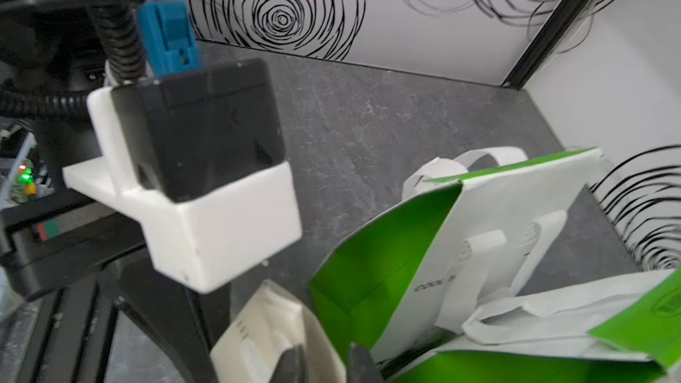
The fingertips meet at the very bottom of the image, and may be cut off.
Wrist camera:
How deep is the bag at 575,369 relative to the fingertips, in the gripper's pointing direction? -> about 0.084 m
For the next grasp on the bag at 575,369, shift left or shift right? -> right
